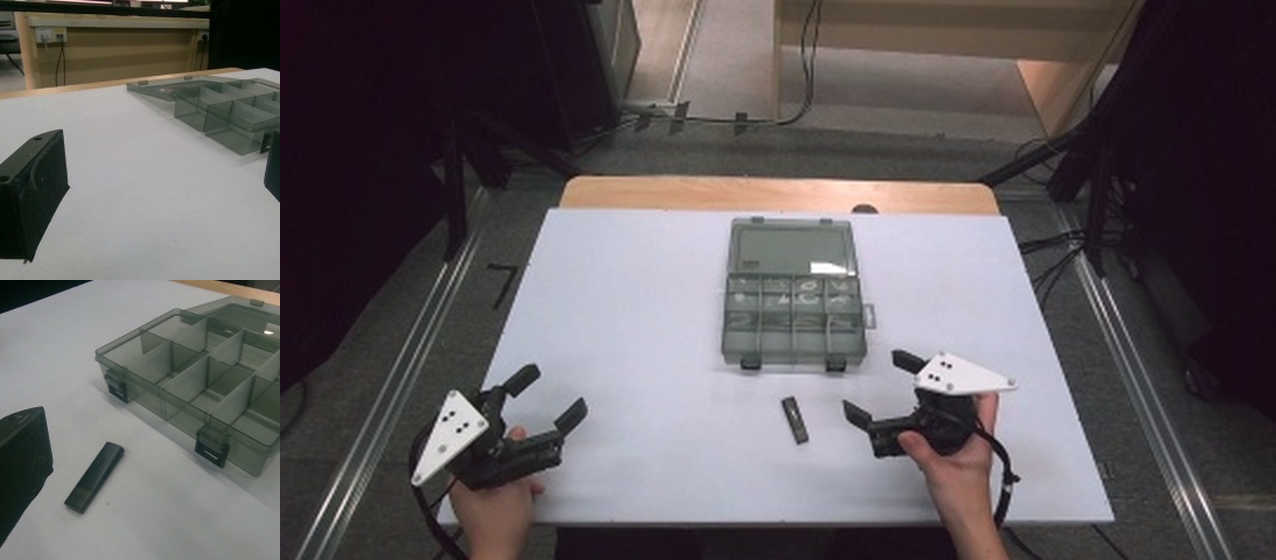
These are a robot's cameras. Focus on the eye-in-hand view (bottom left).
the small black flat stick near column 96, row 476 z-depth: 20 centimeters
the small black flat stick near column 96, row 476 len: 6 centimeters
